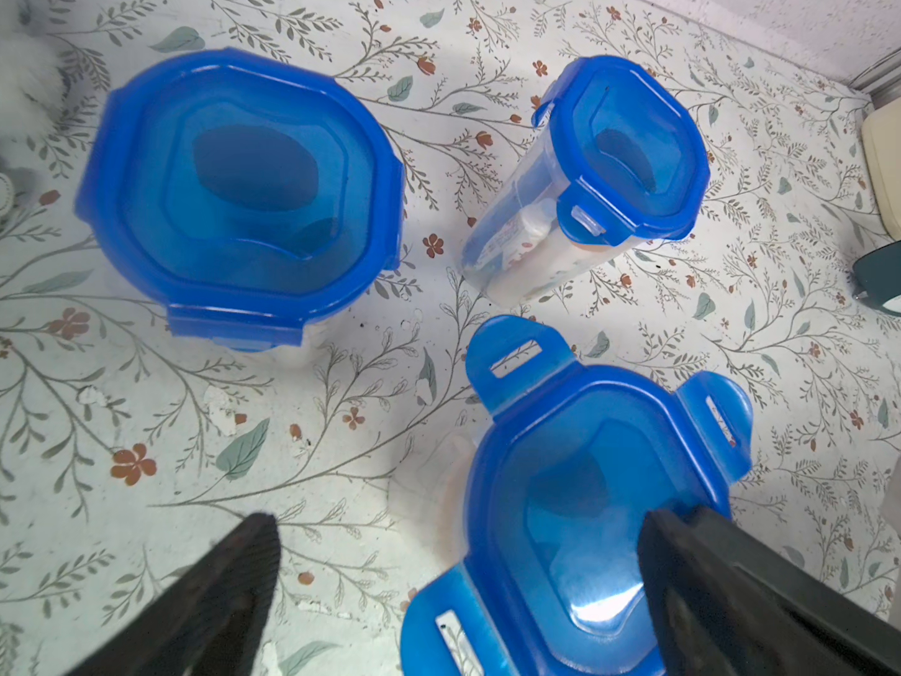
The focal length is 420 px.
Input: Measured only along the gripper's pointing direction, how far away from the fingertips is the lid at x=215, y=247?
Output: ~5.1 centimetres
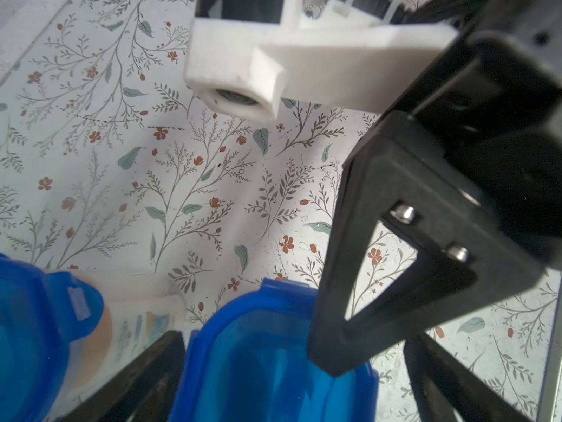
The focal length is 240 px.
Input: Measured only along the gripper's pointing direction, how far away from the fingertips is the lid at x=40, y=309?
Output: ~1.7 centimetres
